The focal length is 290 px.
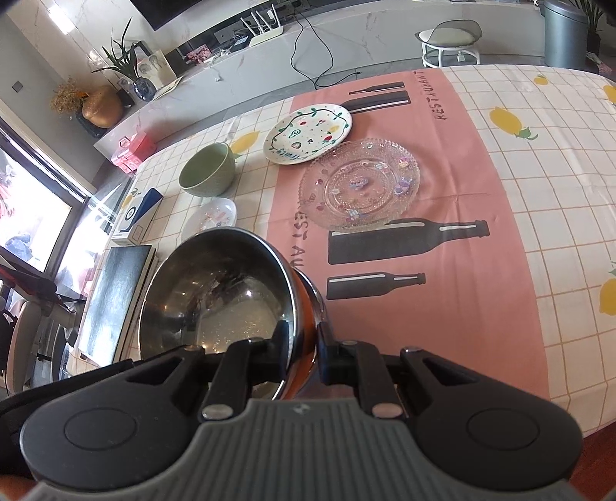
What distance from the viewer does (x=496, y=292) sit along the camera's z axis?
8.45 inches

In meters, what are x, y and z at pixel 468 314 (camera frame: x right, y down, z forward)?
(0.143, 0.047, 0.218)

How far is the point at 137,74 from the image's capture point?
133.2 cm

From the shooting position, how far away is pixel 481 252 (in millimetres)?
237

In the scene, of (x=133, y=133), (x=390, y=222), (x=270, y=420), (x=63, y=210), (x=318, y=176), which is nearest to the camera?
(x=270, y=420)

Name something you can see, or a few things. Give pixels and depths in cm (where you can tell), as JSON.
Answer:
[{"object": "grey bin", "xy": [564, 31]}, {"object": "checked lemon tablecloth", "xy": [539, 200], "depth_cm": 22.9}, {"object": "glass plate", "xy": [358, 185]}, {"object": "white stool", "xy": [451, 38], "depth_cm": 76.4}]

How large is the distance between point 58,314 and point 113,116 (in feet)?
4.783

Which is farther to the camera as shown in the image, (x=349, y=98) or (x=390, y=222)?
(x=349, y=98)

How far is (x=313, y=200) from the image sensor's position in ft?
1.122

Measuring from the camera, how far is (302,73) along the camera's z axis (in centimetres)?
125.6

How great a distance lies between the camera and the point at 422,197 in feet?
0.947

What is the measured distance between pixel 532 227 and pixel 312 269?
23.8 centimetres

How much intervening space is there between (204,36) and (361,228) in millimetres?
1719

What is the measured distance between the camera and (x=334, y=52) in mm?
1128

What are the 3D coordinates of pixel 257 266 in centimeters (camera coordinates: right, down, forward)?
(-2.6, 0.4, 16.6)

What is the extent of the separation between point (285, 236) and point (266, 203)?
0.066m

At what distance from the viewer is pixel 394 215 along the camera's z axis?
0.291m

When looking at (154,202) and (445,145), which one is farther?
(154,202)
